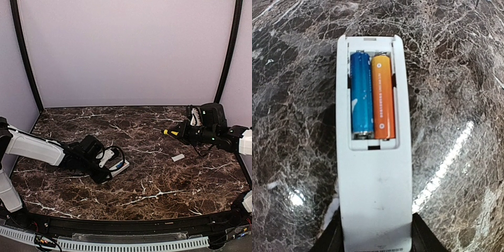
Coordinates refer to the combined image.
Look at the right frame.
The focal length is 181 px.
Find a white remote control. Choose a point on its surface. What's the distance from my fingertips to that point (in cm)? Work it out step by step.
Where the fingertips would meet: pixel (377, 222), depth: about 9.2 cm
White remote control: pixel (375, 199), depth: about 7.9 cm
Forward = object depth - fingertip depth = 7.9 - 9.2 = -1.3 cm
Right of the fingertips: about -0.2 cm
Down from the fingertips: about -2.0 cm
Total distance = sqrt(forward^2 + right^2 + down^2) = sqrt((-1.3)^2 + (-0.2)^2 + (-2.0)^2) = 2.4 cm
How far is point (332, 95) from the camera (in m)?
0.105
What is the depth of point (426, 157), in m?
0.106
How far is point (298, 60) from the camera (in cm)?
10.6
